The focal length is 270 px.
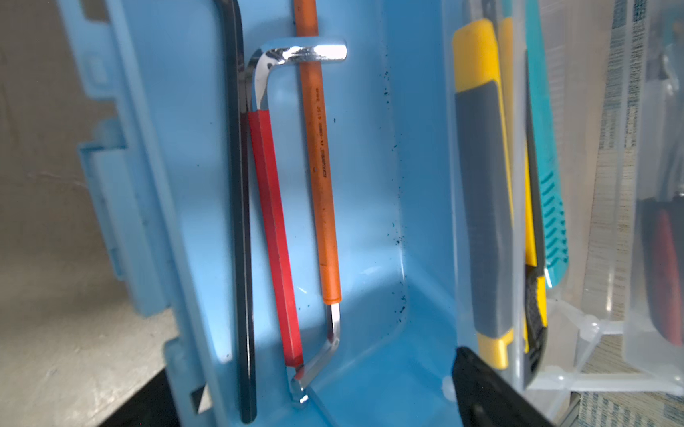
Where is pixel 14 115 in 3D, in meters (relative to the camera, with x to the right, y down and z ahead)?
(-0.111, -0.031, 0.084)

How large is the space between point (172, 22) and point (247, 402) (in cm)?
16.3

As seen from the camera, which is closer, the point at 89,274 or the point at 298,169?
the point at 89,274

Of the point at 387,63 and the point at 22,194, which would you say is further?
the point at 387,63

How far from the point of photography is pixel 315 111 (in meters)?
0.134

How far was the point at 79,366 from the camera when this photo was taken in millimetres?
101

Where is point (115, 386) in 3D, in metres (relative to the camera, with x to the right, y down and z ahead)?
(-0.096, 0.068, 0.109)

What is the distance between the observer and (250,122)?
0.385 ft

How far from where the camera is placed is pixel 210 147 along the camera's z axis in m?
0.113

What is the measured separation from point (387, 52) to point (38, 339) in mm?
202

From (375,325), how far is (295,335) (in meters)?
0.064

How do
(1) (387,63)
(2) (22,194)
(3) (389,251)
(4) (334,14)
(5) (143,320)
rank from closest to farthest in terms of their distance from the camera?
(2) (22,194), (5) (143,320), (4) (334,14), (1) (387,63), (3) (389,251)

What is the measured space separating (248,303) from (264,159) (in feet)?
0.212

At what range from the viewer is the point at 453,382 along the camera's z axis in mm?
99

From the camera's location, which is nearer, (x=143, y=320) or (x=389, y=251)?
(x=143, y=320)

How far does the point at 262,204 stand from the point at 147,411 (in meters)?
0.079

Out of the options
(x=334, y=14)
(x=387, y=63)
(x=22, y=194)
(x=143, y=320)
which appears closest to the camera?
(x=22, y=194)

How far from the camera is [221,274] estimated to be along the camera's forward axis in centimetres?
12.1

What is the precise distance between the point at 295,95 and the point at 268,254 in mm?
76

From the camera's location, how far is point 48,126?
90mm

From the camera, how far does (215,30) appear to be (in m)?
0.109

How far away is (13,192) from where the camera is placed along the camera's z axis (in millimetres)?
86

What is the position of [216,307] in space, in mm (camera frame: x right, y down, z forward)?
(-59, 41, 124)
